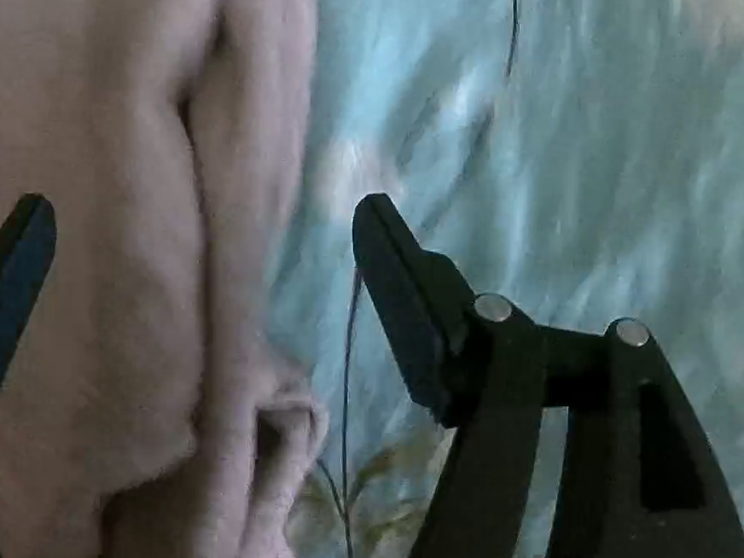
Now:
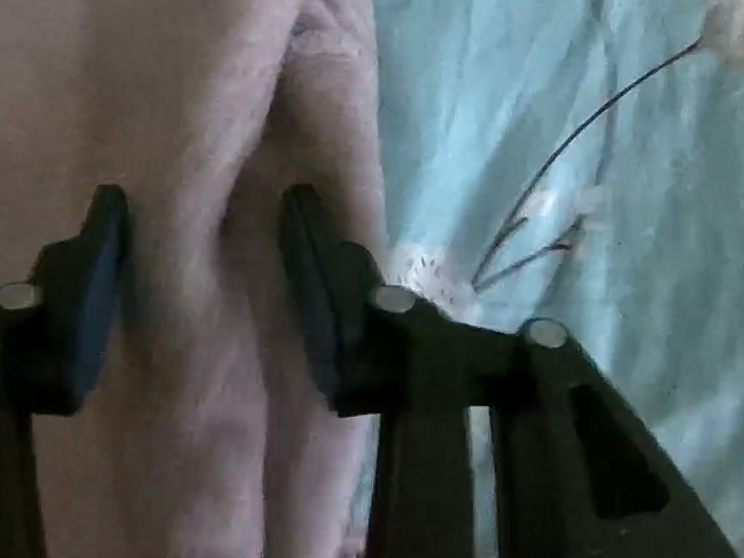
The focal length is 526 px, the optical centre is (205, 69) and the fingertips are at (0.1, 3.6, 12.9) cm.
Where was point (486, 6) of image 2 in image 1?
out of view
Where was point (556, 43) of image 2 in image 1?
out of view
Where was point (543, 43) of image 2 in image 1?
out of view
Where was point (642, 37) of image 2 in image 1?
out of view
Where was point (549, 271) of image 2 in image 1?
[464, 157]
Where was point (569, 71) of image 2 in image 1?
out of view
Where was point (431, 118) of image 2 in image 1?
[360, 45]
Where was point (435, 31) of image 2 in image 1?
out of view
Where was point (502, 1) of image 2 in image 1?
out of view
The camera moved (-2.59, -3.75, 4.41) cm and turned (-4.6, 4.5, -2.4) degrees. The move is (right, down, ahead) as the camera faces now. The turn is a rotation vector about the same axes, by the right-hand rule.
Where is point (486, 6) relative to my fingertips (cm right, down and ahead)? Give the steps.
In image 1: out of view, so can't triangulate
Estimated depth: about 15.7 cm
Right of the camera: about 9.4 cm
Down from the camera: about -2.1 cm
Offset = (right, down, depth) - fingertips = (9.4, -2.1, 15.7) - (0.1, 3.6, 12.9) = (9.3, -5.7, 2.8) cm
Between the fingers? no
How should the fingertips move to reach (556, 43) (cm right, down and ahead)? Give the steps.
In image 1: out of view, so can't triangulate
Estimated depth: about 13.9 cm
Right of the camera: about 11.1 cm
Down from the camera: about -0.8 cm
Offset = (right, down, depth) - fingertips = (11.1, -0.8, 13.9) - (0.1, 3.6, 12.9) = (11.0, -4.4, 1.0) cm
Between the fingers? no
